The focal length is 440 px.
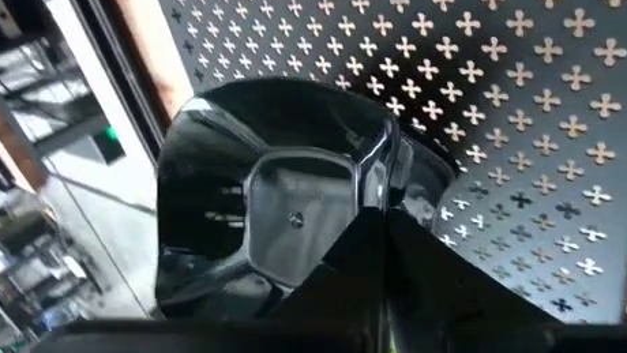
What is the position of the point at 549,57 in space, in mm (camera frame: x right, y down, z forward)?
(71, -35, 125)

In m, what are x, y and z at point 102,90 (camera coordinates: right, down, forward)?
(-0.303, -0.125, 0.657)

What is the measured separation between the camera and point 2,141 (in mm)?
1357

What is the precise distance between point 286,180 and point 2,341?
5.699 meters

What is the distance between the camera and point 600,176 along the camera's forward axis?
135 mm

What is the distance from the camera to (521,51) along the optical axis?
12.9 centimetres

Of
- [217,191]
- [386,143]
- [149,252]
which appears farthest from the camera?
[149,252]

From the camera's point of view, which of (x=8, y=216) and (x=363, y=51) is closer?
(x=363, y=51)

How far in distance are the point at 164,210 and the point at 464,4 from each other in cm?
11.3

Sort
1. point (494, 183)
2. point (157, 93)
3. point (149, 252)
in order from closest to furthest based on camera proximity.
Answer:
point (494, 183), point (157, 93), point (149, 252)

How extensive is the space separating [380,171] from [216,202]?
5.1 cm

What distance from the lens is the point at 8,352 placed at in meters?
4.638

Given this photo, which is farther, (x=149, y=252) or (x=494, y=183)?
(x=149, y=252)

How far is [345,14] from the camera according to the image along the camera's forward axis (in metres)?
0.163

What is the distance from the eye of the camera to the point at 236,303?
133 mm

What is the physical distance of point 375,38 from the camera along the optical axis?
16.0 centimetres

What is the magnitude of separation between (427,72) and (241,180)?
7.7 cm

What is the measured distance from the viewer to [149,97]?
1.896ft

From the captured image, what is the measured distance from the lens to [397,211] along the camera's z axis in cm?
10.1

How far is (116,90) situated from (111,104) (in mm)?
62

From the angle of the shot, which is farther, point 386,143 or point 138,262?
point 138,262

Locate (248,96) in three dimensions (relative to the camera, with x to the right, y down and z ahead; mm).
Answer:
(-18, -23, 125)
